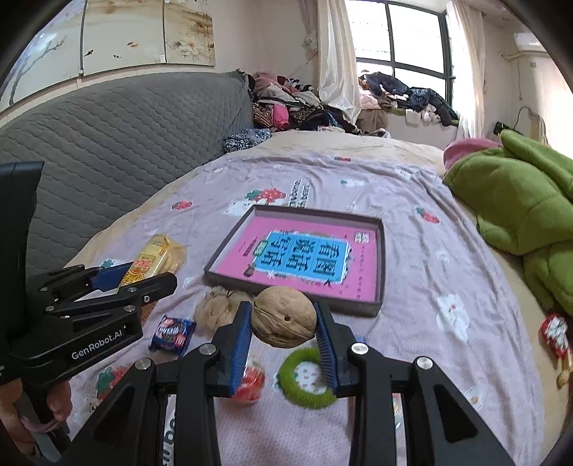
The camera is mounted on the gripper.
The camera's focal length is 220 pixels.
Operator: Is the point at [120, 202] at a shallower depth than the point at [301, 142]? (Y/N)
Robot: Y
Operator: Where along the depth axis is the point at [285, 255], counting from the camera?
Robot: Approx. 414 millimetres
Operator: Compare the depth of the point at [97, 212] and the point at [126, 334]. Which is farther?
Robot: The point at [97, 212]
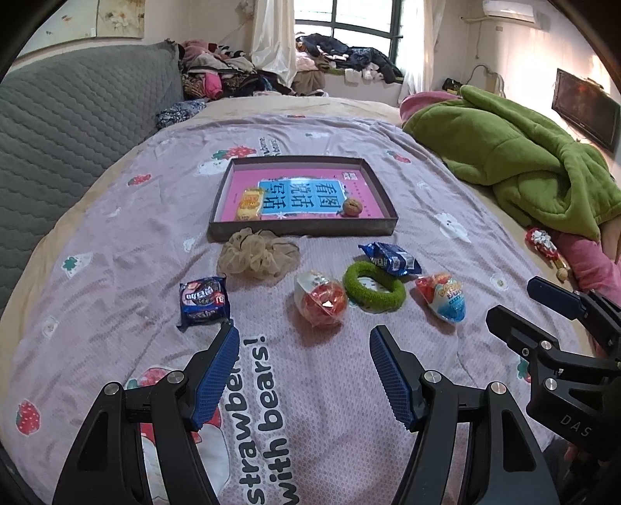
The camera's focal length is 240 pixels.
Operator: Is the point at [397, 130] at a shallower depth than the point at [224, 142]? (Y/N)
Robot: N
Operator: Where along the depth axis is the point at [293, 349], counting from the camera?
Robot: Approx. 232 millimetres
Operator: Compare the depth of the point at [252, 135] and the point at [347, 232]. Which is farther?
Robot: The point at [252, 135]
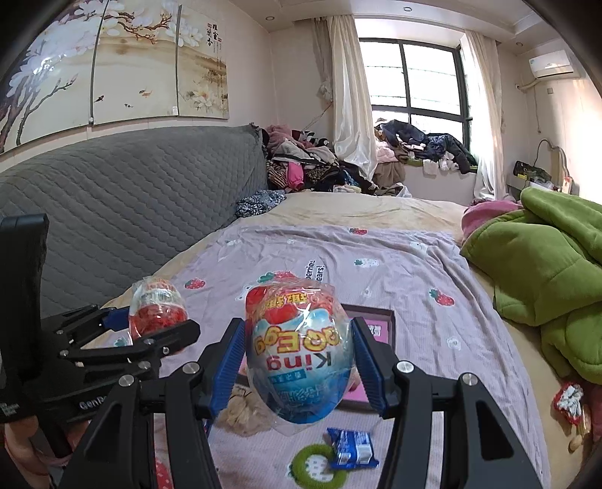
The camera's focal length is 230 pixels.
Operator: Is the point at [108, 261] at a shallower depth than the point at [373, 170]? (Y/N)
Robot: Y
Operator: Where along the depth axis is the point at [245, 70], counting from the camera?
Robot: Approx. 1605 millimetres
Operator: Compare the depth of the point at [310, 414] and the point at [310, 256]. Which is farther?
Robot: The point at [310, 256]
